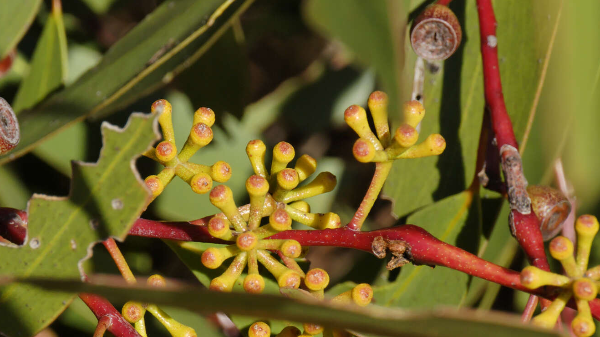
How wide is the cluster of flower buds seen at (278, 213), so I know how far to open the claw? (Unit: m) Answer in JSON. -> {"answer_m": 0.019}
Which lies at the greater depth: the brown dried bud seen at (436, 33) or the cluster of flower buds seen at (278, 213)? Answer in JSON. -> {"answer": "brown dried bud"}
